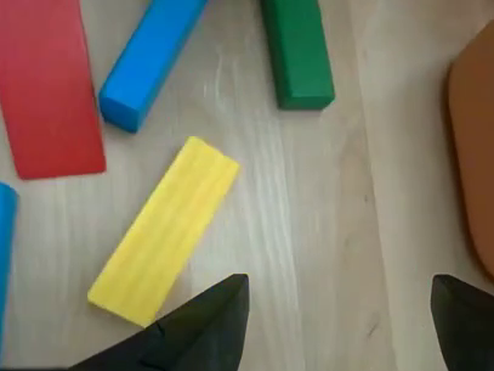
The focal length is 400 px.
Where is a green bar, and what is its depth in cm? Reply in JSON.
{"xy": [294, 60], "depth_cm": 17.8}
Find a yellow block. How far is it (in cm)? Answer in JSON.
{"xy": [129, 291], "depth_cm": 13.9}
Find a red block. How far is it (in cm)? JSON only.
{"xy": [32, 28], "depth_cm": 13.0}
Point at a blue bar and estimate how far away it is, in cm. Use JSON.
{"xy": [146, 61], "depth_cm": 14.2}
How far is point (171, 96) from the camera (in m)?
0.167
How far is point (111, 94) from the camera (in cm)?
13.5
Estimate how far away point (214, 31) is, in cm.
17.9
